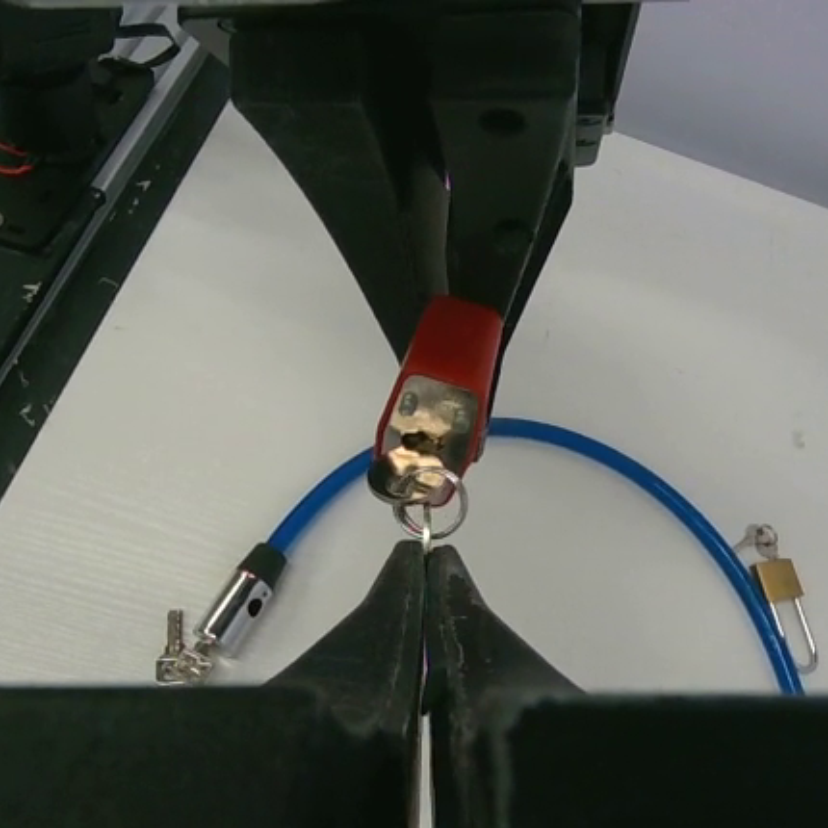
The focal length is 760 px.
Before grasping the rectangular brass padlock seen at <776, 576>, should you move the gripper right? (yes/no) Yes.
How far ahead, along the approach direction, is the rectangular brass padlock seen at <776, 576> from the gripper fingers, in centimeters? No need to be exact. 18 centimeters more.
